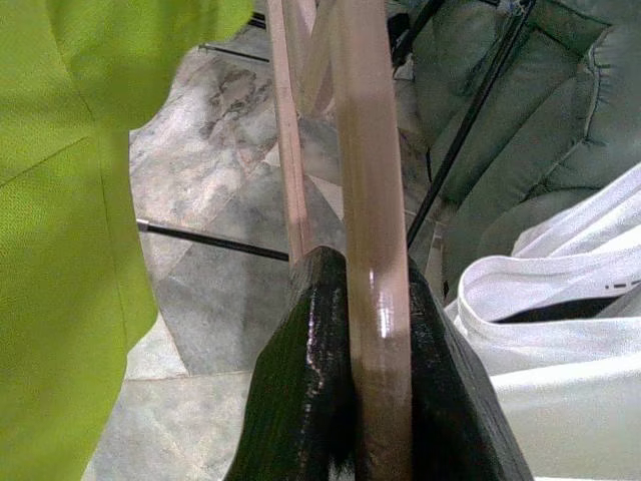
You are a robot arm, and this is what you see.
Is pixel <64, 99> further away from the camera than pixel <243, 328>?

nope

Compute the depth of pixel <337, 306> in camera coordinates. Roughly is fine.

The depth is 66 mm.

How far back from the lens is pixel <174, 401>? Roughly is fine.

I'd say 661 mm.

